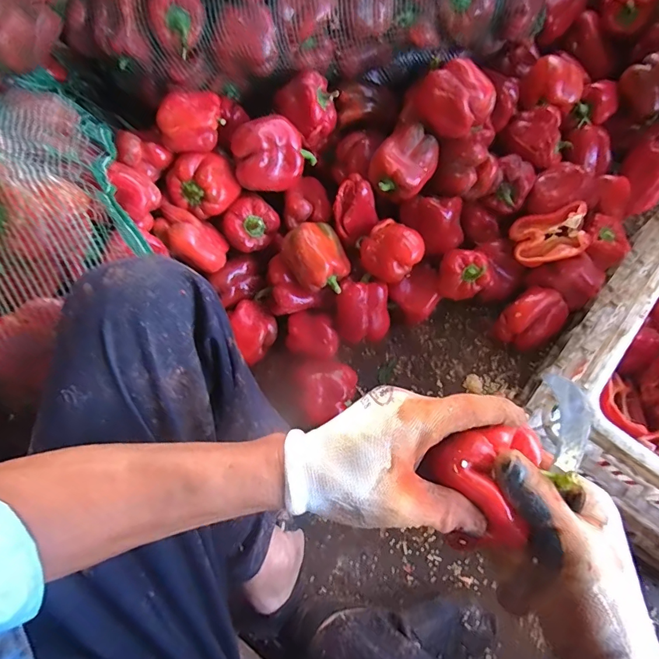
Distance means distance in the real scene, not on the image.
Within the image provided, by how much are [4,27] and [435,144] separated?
608 millimetres

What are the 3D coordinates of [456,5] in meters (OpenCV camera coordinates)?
(0.193, -0.490, 0.662)

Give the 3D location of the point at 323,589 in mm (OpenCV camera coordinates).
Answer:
(-8, 371, 626)

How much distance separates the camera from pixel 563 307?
708 mm

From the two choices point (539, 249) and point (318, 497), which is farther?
point (539, 249)

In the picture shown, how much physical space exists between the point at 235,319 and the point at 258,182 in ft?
0.692

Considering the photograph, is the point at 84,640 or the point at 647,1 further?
the point at 647,1

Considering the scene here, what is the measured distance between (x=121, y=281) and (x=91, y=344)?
51 mm

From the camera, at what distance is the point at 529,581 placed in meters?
0.317

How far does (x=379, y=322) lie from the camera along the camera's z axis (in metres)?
0.682

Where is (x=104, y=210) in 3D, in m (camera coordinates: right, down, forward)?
(-0.253, -0.133, 0.492)

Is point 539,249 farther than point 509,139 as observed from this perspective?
No

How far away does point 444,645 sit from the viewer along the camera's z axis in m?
0.562

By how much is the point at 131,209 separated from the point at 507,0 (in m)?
0.645

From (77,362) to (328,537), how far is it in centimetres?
47.0

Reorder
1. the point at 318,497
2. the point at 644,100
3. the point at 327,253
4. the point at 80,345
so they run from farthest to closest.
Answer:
the point at 644,100 → the point at 327,253 → the point at 80,345 → the point at 318,497

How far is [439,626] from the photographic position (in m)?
0.553

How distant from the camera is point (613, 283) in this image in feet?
2.081

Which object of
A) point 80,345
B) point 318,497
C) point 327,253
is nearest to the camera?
point 318,497

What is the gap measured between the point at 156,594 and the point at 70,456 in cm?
13.9

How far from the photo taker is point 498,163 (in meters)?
0.686

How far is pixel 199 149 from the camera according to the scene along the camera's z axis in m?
0.637

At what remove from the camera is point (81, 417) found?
1.106 ft
